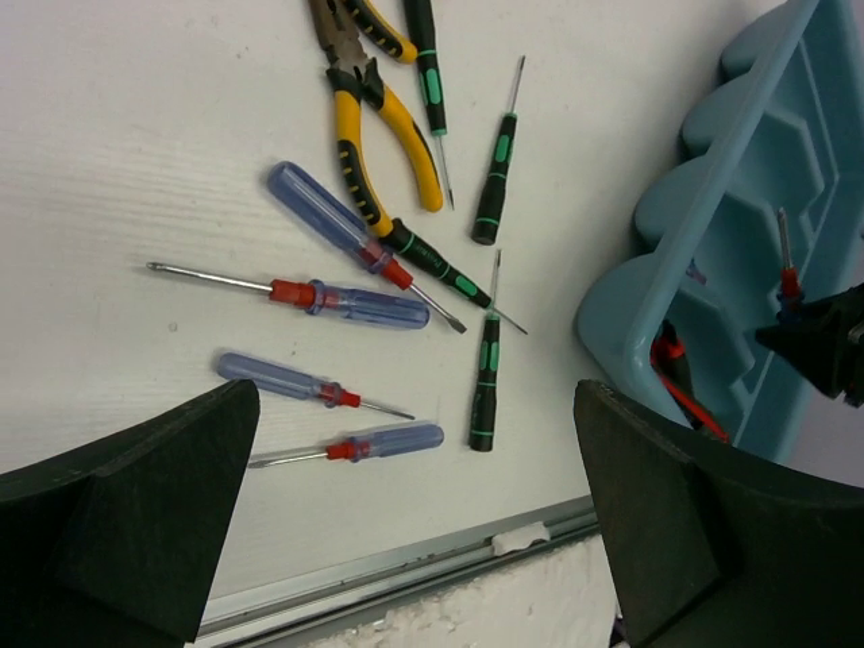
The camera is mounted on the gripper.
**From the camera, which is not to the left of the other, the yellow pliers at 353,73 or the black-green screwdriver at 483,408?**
The black-green screwdriver

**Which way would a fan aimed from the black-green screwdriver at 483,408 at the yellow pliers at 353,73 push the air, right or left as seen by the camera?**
Left

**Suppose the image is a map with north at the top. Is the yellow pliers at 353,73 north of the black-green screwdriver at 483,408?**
Yes

